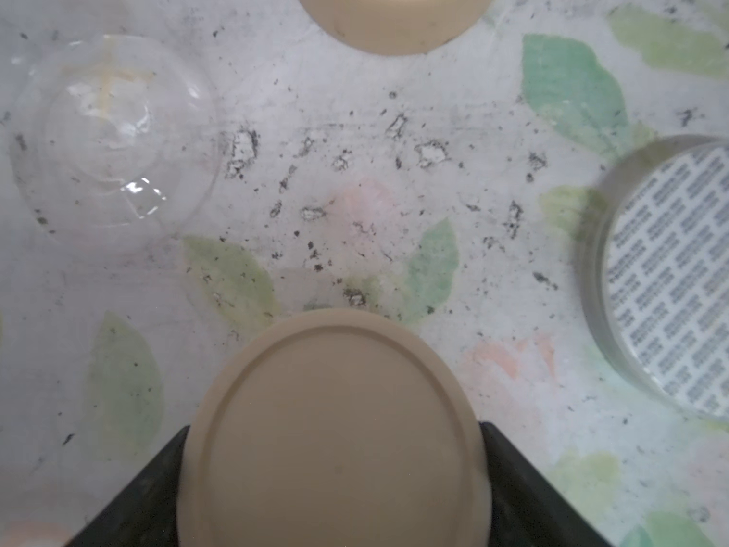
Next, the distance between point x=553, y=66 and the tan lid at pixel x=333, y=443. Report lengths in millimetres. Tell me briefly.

About 133 millimetres.

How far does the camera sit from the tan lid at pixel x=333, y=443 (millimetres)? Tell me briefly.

Approximately 79 millimetres.

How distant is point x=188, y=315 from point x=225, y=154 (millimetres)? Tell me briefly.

Around 53 millimetres, point to point.

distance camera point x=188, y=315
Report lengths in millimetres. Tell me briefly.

106 millimetres or so.

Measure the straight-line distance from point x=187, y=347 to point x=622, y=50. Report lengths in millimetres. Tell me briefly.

Straight line: 176 millimetres.

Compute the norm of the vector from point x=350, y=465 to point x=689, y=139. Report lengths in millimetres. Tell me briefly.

Best guess: 146 millimetres.

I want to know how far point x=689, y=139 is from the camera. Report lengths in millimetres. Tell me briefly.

Looks like 116 millimetres.

